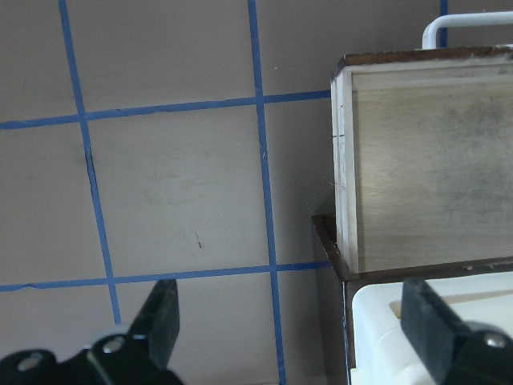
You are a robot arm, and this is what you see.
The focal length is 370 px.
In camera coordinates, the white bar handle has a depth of 13.3 inches.
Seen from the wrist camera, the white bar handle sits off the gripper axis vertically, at 6.1 inches up.
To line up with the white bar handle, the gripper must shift right.
